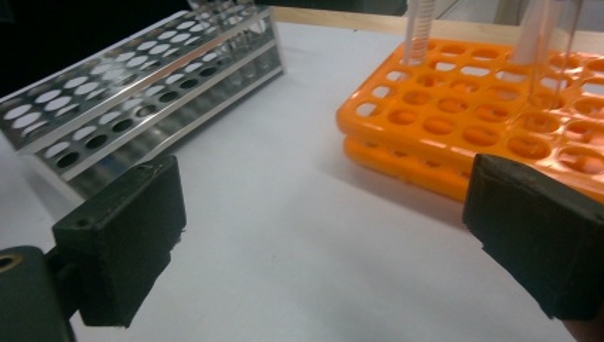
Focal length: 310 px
**Which of pixel column 198, row 43 or pixel column 409, row 103 is the shorter distance from the camera?**
pixel column 409, row 103

**Find the depth of pixel column 261, row 133. In inches, please. Just the number.**
11.3

**Straight-line distance, pixel column 198, row 43 to pixel column 261, row 133? In inches, please. Just the number.**
3.7

**What's the additional depth of pixel column 358, row 83 compared with pixel column 158, row 258? In inches, please. Just the number.**
9.4

**What depth does the camera see pixel column 255, row 328 at? In inches, please. Just the number.**
6.5

**If I'm looking through this camera, how far away is pixel column 536, row 234? In inches, please. Just the number.**
2.7

